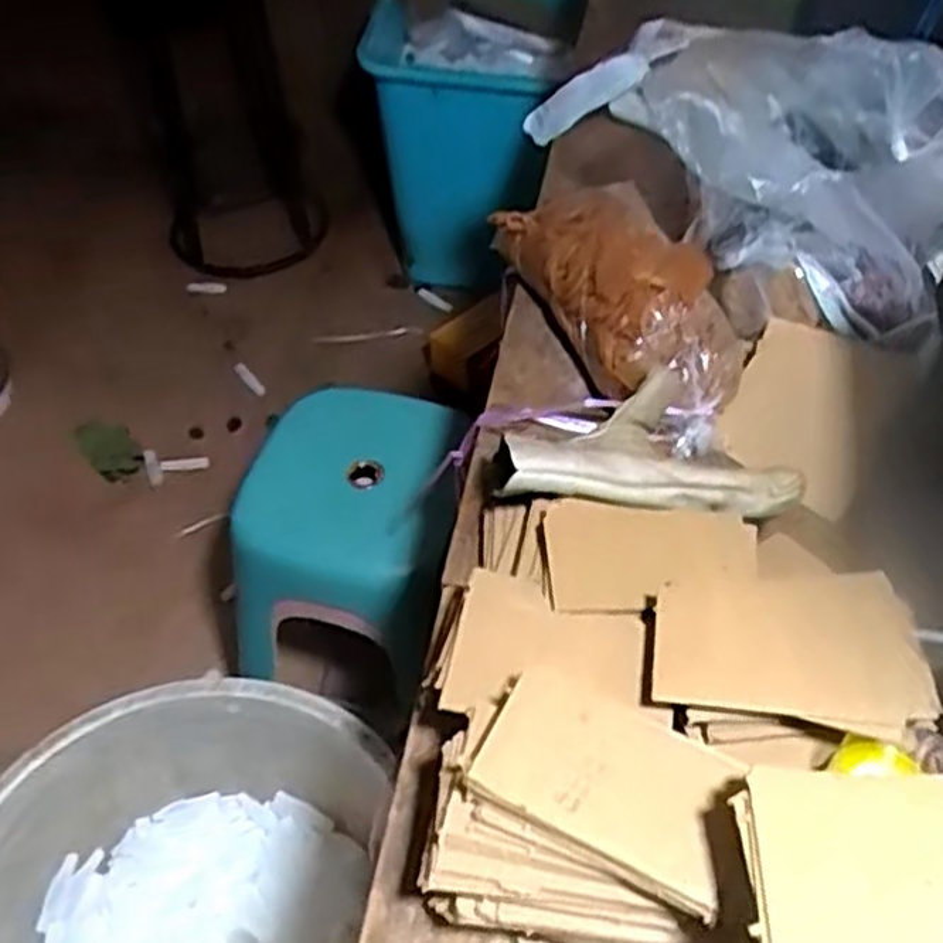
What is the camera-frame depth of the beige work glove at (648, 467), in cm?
73.3
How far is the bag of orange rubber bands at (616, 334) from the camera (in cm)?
89.4
